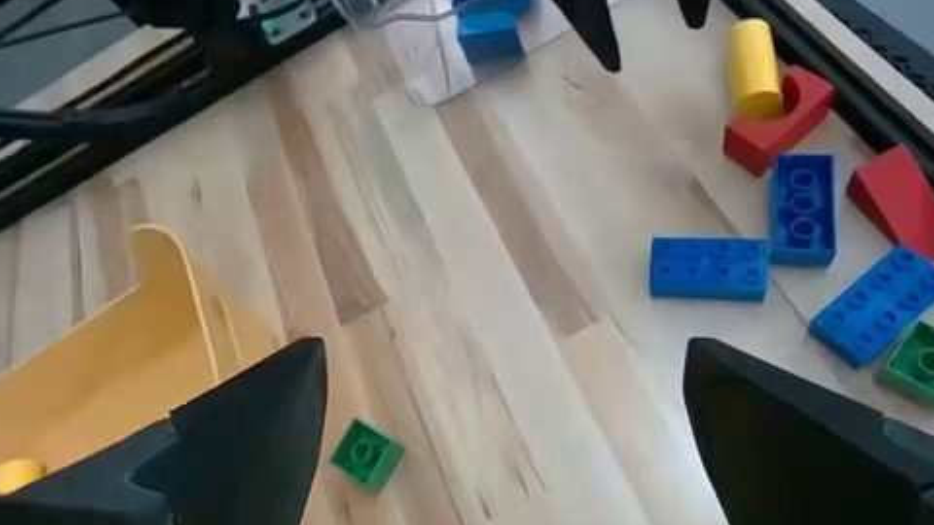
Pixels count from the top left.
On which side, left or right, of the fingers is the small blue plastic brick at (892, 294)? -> right
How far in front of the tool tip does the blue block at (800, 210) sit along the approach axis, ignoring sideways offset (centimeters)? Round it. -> around 25 cm
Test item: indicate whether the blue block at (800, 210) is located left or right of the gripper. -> right
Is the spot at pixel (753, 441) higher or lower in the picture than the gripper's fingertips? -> lower
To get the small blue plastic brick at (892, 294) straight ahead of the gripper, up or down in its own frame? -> down
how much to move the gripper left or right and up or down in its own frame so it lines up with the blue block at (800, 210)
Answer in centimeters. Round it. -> right by 19 cm; down by 4 cm
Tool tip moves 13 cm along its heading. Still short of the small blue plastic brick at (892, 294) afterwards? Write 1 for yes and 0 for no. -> 1
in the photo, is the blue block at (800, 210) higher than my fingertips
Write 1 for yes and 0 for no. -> 1
